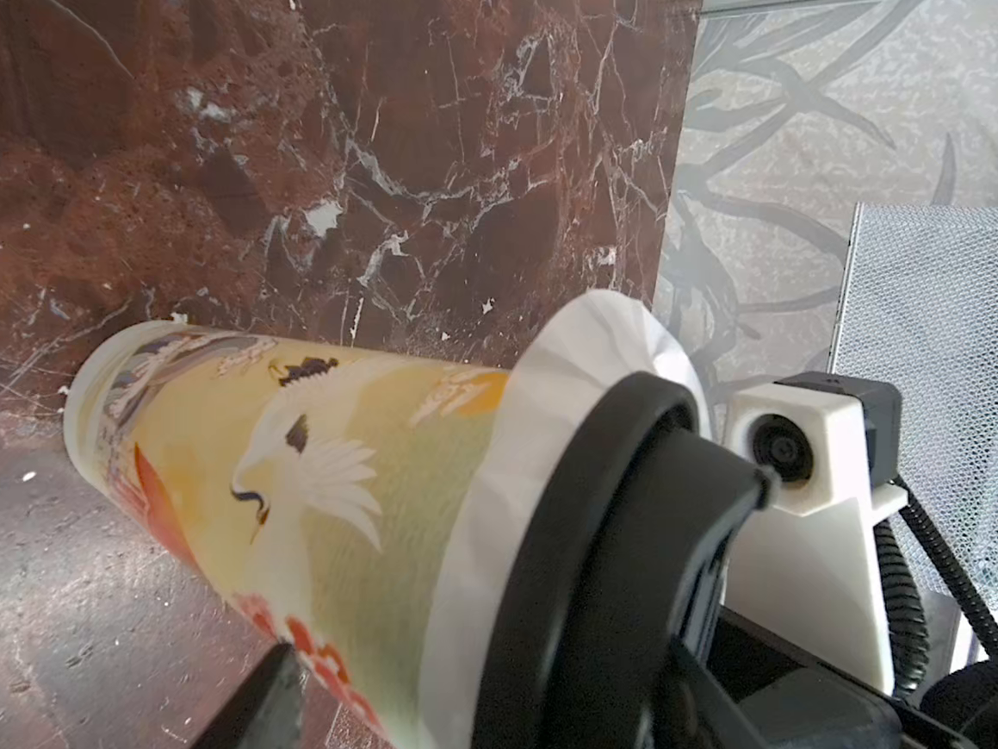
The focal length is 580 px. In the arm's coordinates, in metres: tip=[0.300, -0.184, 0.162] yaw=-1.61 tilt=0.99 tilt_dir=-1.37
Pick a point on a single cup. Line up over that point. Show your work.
Single cup: at (319, 489)
Where the gripper would land: (147, 494)
Gap right in the image ≈ -0.003 m
Gap up in the image ≈ 0.024 m
Image right, in the arm's axes = (cos(yaw), sin(yaw)) = (cos(-1.61), sin(-1.61)) = (-0.039, -0.999)
Image up, in the arm's axes = (-sin(yaw), cos(yaw)) = (0.999, -0.039)
Move = gap right * image right + gap up * image up = -0.003 * (-0.039, -0.999) + 0.024 * (0.999, -0.039) = (0.024, 0.002) m
Target = tip + move = (0.300, -0.184) + (0.024, 0.002) = (0.324, -0.182) m
Length of the move = sqrt(0.024^2 + 0.002^2) = 0.024 m
Lined up before moving (within 0.02 m)? 0.024 >= 0.02, so no
